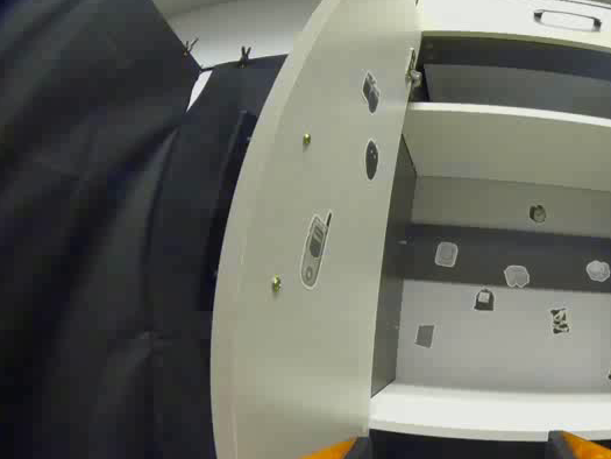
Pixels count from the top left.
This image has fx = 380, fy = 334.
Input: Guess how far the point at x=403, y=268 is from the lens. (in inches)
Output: ~26.9 inches
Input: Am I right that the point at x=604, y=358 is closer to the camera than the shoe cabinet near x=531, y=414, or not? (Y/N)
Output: N
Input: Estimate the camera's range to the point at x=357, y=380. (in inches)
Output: ~14.4 inches
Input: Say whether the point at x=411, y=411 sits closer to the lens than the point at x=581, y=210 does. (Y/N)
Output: Y
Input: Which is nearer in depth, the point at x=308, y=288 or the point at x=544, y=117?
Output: the point at x=308, y=288
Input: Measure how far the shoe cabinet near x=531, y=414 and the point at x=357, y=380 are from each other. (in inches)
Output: ~10.0 inches
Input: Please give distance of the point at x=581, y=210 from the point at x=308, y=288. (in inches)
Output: ~24.8 inches
